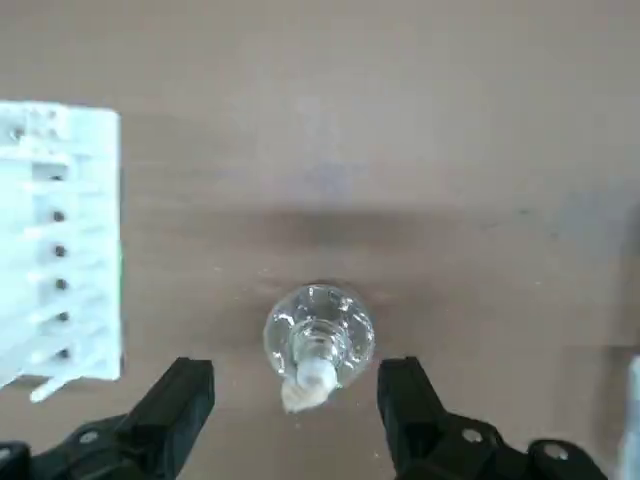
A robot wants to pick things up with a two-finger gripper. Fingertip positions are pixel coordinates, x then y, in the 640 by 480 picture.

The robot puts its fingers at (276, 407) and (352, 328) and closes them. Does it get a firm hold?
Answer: Yes

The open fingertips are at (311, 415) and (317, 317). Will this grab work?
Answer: Yes

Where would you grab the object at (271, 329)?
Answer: [[257, 368], [363, 381]]

